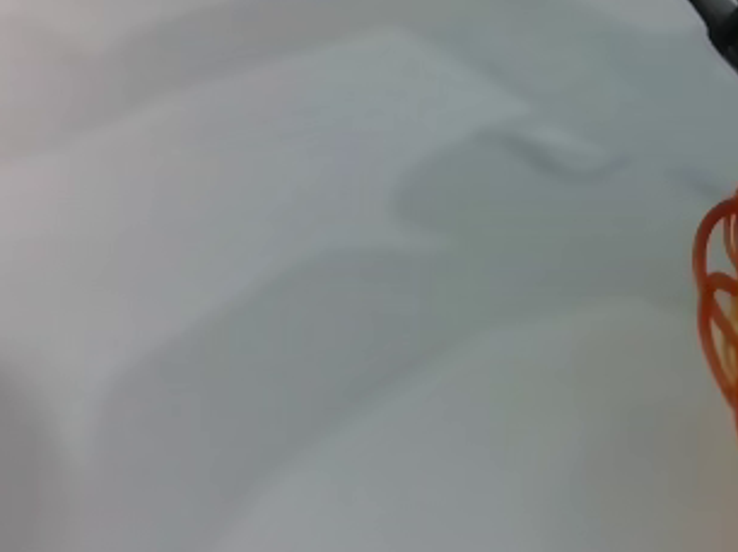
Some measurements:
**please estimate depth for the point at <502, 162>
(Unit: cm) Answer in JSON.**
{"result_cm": 46.8}

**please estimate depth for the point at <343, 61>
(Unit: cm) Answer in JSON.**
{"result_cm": 55.0}

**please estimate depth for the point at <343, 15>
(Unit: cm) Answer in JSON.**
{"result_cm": 58.3}

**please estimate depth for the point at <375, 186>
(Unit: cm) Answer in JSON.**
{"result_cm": 47.0}

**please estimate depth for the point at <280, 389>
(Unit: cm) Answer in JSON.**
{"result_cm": 39.2}

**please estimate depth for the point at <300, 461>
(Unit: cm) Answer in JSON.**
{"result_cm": 36.7}

